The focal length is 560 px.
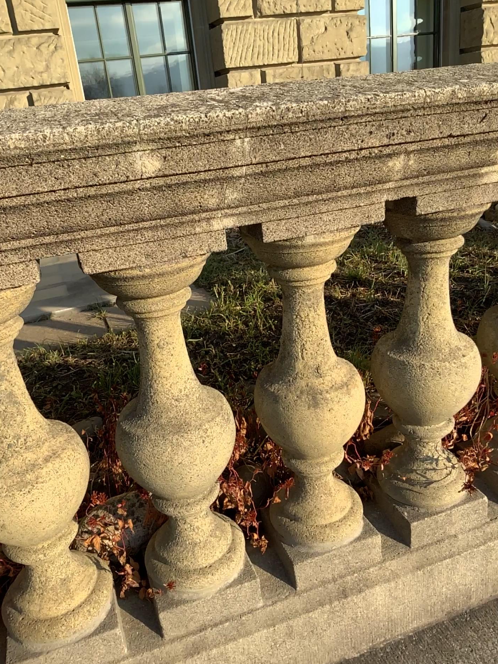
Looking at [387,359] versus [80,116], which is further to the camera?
[387,359]

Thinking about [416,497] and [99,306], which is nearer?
[416,497]

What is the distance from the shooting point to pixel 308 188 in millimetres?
771

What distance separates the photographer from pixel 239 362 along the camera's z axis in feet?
5.77

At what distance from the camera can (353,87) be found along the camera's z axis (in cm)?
71

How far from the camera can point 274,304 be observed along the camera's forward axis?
6.76ft

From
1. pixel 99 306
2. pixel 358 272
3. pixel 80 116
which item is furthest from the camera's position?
pixel 99 306

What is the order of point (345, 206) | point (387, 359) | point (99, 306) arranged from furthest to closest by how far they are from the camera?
1. point (99, 306)
2. point (387, 359)
3. point (345, 206)

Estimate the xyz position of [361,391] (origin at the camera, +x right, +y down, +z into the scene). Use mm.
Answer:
(199, 106, 998)

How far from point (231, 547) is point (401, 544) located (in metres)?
0.35

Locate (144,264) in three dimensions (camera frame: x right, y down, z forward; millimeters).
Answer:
(-144, -93, 771)

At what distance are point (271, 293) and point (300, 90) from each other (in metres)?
1.48

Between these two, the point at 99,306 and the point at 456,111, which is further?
the point at 99,306

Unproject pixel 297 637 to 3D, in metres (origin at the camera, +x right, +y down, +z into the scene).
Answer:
(0.09, 0.58, 1.07)

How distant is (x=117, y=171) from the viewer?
641 mm

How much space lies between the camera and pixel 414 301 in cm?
104

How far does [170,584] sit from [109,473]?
0.25 m

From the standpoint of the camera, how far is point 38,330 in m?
2.19

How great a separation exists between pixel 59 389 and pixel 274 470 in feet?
2.58

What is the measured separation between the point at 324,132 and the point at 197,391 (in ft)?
1.52

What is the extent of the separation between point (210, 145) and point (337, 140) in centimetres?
17

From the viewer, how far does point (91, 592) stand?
967mm

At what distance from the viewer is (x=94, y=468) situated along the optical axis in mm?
1102
